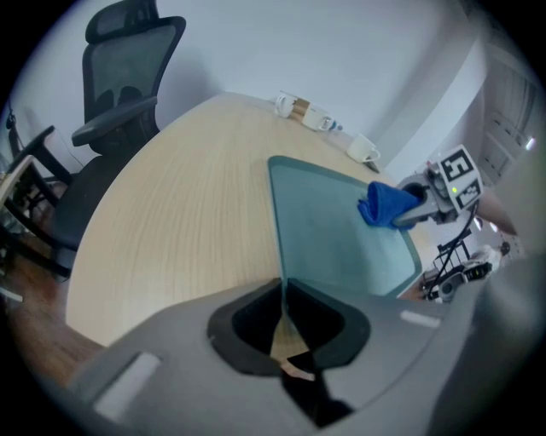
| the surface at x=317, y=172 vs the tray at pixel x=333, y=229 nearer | the tray at pixel x=333, y=229 |
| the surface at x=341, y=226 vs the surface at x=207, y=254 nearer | the surface at x=207, y=254 |
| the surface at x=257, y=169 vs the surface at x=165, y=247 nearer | the surface at x=165, y=247 |
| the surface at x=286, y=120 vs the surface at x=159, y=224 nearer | the surface at x=159, y=224 |
